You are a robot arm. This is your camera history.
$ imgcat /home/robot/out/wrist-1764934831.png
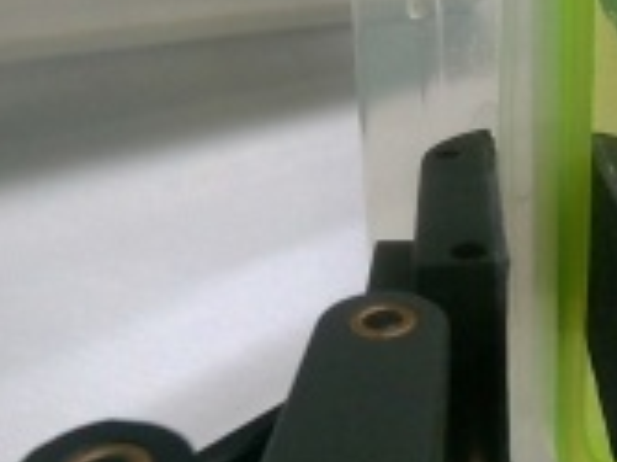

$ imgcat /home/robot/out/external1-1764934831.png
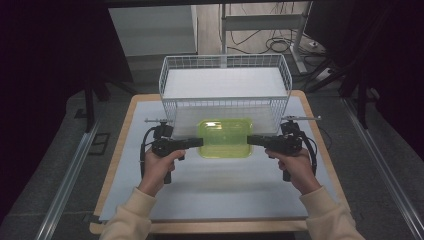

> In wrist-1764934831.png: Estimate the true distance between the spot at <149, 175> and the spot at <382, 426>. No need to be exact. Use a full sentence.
The distance separating the spot at <149, 175> and the spot at <382, 426> is roughly 221 millimeters.
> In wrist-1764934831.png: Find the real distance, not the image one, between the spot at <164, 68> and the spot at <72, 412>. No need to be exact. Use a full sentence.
Measured in 3D, the distance from the spot at <164, 68> to the spot at <72, 412> is 123 millimeters.
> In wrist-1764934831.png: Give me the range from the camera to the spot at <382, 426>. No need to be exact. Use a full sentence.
The depth of the spot at <382, 426> is 61 millimeters.
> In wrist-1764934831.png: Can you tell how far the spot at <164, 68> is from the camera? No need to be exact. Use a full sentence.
The range from the camera to the spot at <164, 68> is 294 millimeters.
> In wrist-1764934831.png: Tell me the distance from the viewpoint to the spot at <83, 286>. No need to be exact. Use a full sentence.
The depth of the spot at <83, 286> is 246 millimeters.
